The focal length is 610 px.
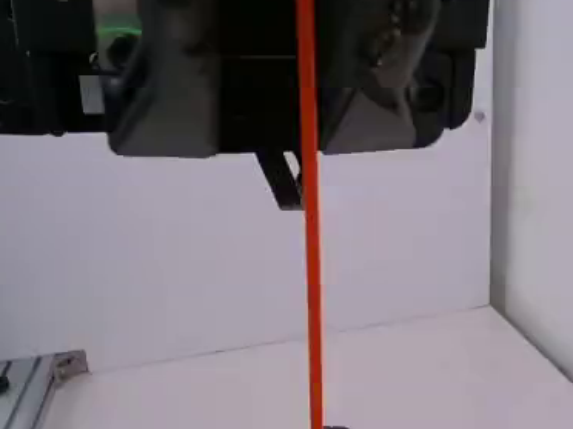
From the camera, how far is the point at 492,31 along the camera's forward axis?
83.1 cm

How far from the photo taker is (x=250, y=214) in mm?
827

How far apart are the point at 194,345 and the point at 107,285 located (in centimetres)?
14.9

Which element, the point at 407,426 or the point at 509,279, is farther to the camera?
the point at 509,279

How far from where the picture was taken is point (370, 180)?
0.840 meters

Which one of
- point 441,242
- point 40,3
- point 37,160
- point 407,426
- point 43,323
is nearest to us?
point 40,3

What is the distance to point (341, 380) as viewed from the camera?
77.7 cm

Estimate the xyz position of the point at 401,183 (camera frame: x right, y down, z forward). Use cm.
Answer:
(16.2, -4.3, 84.9)

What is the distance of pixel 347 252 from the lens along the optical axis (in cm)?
86.3

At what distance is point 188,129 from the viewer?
0.118 m

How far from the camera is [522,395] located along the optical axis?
710 mm

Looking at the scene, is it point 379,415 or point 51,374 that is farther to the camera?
point 51,374

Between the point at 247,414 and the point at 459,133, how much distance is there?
0.474 metres

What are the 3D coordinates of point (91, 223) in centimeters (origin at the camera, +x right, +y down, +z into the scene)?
(-25.3, 1.3, 80.0)

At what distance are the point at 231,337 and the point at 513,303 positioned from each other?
0.425m

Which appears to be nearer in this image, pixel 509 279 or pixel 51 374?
pixel 51 374

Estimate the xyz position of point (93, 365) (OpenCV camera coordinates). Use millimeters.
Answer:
(-272, 214, 857)

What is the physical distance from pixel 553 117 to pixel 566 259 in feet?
0.590

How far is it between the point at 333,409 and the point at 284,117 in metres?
0.653

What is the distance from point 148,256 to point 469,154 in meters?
0.468

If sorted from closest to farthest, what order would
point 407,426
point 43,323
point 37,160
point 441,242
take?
point 407,426
point 37,160
point 43,323
point 441,242

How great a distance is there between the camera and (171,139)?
4.70 inches

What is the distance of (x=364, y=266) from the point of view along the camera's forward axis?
873mm
